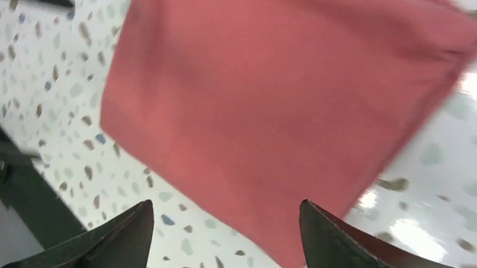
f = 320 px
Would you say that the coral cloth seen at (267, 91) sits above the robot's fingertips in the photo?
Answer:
yes
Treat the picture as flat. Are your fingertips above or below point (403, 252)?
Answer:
above
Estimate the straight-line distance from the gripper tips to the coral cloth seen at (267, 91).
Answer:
13.1 cm
